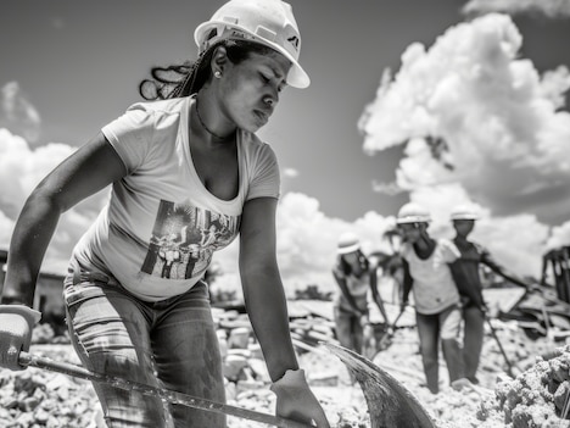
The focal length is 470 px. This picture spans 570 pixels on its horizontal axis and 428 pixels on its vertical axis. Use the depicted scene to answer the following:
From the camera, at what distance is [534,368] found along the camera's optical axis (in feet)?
7.80

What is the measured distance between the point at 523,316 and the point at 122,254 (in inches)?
585

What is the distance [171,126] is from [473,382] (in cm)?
499

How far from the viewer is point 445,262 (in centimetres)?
556

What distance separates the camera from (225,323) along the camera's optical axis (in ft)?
35.0

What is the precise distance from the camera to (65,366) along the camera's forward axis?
4.53 feet

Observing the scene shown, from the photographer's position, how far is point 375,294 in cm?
747

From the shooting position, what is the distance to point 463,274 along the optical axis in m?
5.62

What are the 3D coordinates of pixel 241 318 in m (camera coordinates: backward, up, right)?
(-12.23, -2.74, -1.14)

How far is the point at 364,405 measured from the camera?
172 inches

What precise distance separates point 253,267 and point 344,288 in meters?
5.06

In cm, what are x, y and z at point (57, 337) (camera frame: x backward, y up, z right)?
(-1530, -413, -763)

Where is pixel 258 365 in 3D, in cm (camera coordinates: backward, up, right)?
(-655, -211, -37)

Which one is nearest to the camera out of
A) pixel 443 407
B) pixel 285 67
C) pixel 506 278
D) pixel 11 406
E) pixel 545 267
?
pixel 285 67

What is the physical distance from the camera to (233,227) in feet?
6.23

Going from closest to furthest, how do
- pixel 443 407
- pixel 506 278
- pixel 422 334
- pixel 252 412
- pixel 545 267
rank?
1. pixel 252 412
2. pixel 443 407
3. pixel 422 334
4. pixel 506 278
5. pixel 545 267

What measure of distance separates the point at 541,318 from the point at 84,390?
12.6m

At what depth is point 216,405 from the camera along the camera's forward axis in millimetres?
1497

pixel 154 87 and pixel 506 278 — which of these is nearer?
pixel 154 87

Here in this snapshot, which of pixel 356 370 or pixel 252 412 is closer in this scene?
pixel 252 412

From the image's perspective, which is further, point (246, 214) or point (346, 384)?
point (346, 384)

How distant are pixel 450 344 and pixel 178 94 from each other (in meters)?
4.49

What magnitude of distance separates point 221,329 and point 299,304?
16.1 feet
